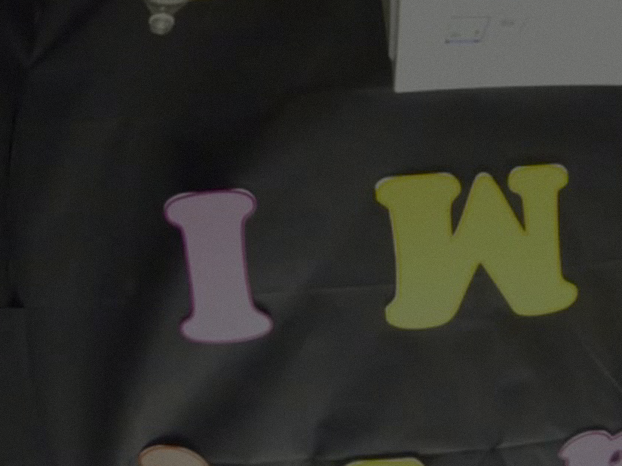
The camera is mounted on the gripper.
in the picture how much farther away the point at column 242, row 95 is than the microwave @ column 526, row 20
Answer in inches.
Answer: It's 16.1 inches farther away.
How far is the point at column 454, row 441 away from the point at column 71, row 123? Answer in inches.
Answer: Looks like 40.5 inches.
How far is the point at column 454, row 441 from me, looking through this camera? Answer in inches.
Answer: Depth: 31.4 inches.
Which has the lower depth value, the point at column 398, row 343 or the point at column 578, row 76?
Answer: That would be the point at column 578, row 76.
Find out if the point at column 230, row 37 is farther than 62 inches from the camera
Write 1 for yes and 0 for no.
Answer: 0
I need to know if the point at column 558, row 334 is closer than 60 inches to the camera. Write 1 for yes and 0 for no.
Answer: 1
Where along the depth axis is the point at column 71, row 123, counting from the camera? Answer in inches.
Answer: Approximately 34.4 inches.
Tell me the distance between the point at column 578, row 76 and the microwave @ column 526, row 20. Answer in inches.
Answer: 8.9 inches or so.
